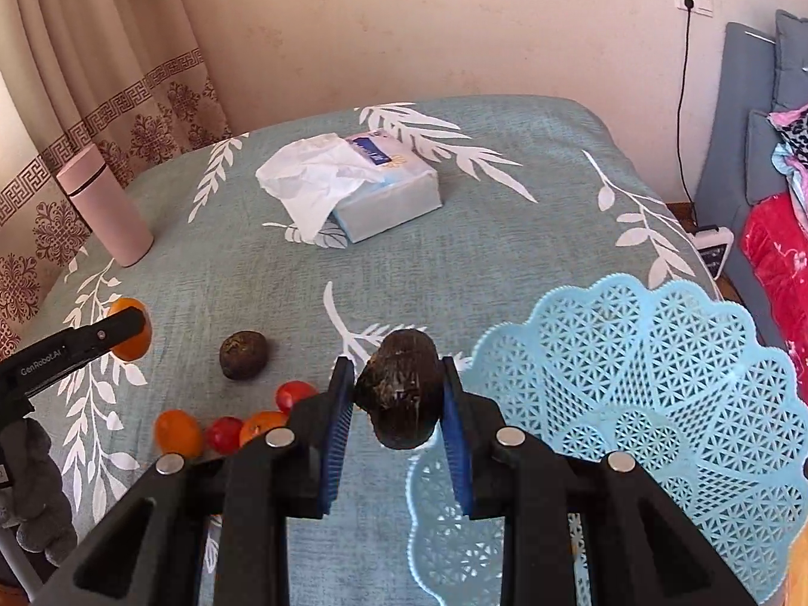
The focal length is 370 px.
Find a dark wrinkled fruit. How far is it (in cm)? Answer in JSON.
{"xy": [400, 382], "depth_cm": 10.3}
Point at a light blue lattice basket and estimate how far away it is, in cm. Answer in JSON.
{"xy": [666, 375], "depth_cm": 17.0}
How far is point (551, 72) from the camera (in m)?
0.884
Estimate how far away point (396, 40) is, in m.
0.858
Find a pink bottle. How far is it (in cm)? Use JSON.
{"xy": [85, 177], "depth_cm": 30.4}
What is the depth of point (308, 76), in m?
0.934
